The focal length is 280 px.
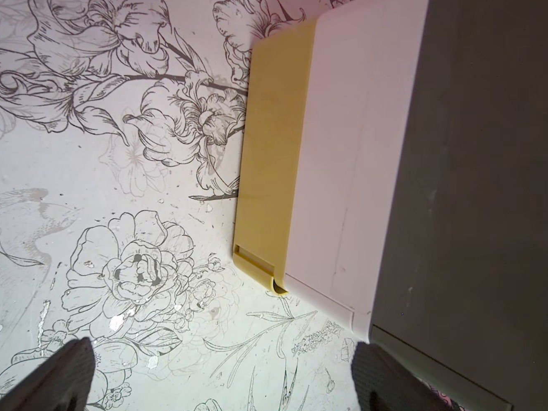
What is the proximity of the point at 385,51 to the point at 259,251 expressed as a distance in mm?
160

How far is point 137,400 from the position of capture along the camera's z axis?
242 mm

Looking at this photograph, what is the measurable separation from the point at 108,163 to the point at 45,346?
0.137 meters

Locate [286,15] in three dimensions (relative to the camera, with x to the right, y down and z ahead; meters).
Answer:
(0.011, -0.172, 0.273)

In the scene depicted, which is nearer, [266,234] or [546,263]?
[546,263]

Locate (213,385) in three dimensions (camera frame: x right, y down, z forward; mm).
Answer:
(-67, 184, 301)

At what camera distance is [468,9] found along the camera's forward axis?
0.139 metres

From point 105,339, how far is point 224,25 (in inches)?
10.46

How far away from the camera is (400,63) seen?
0.524 feet

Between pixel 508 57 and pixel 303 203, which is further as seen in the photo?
pixel 303 203

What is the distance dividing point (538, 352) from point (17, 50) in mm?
289

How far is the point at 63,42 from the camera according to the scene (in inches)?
6.24

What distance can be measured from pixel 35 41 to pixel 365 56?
0.662ft

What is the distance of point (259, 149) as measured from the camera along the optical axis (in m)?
0.245

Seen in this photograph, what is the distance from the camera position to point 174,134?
0.220 meters

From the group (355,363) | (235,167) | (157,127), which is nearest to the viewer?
(355,363)

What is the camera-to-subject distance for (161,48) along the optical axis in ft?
0.657

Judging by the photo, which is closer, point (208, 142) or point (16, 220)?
point (16, 220)

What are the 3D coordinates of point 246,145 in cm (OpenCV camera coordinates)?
(-2.7, -5.2, 25.9)

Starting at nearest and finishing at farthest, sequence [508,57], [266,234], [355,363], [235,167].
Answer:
1. [355,363]
2. [508,57]
3. [266,234]
4. [235,167]

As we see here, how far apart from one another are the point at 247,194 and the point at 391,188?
0.426ft

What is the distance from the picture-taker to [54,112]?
0.162 meters

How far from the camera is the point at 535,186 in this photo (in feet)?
0.410
